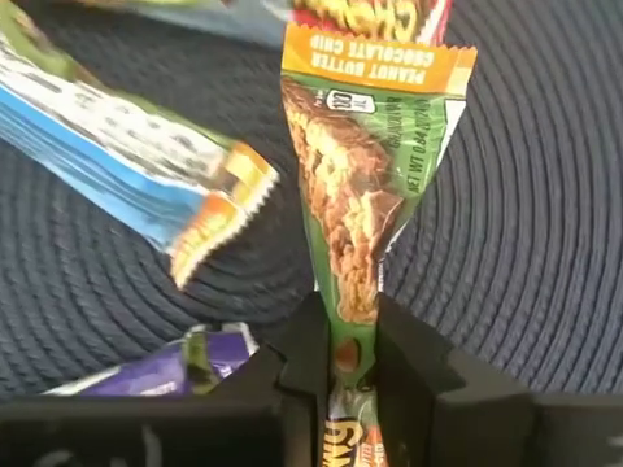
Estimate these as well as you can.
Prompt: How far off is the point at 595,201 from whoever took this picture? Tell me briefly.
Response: Maybe 0.133 metres.

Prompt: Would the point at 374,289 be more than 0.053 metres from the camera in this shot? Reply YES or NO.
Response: YES.

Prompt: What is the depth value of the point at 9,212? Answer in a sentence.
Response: It's about 0.119 metres away.

